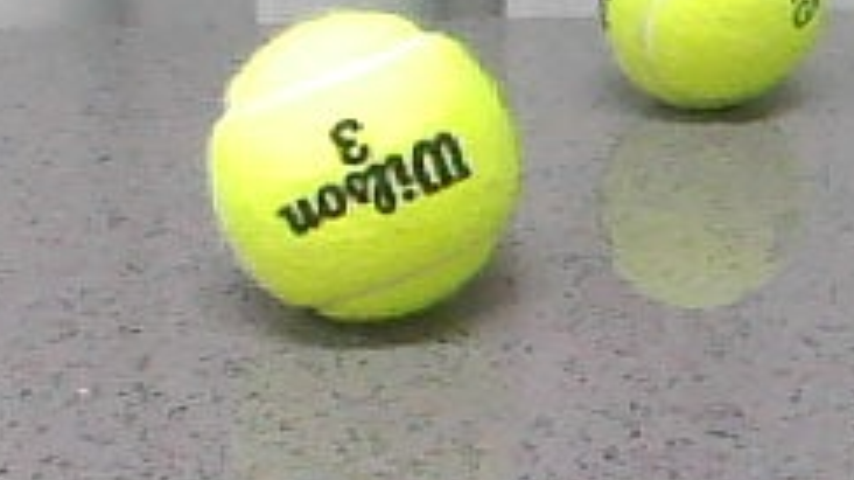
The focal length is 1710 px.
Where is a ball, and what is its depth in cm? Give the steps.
Location: (365, 155)
Endpoints: (211, 166), (519, 166)
Size in pixels = 519 - 211 = 308 px
True size: about 6.9 cm
Depth = focal length * true size / size in pixels = 1710 * 6.9 / 308 = 38.3 cm
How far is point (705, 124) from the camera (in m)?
0.53
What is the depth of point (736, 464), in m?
0.33
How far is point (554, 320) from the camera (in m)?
0.40
